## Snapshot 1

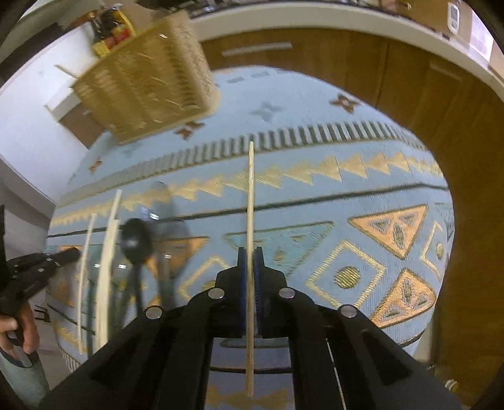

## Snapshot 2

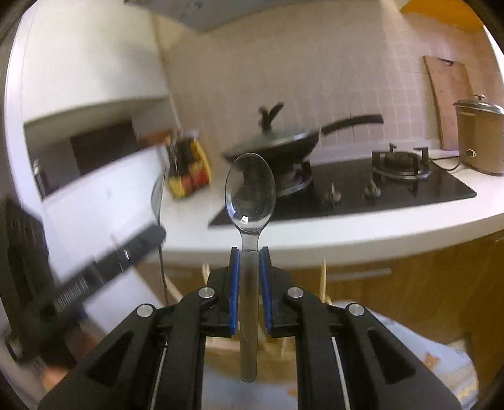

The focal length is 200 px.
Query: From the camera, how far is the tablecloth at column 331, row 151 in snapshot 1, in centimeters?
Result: 17.7
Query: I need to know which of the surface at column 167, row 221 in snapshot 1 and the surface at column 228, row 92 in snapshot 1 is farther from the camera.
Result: surface at column 228, row 92 in snapshot 1
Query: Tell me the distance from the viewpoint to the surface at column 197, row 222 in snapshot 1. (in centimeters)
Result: 17.3
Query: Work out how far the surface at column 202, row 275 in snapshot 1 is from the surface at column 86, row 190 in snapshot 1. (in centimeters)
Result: 26.8
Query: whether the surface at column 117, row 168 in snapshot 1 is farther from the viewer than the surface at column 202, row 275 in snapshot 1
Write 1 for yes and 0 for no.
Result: 1
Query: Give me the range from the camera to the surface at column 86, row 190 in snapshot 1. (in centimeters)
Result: 24.8
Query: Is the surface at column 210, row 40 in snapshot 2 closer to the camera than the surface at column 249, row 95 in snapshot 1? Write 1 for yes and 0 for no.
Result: 0
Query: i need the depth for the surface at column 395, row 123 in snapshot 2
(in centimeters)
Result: 64.9
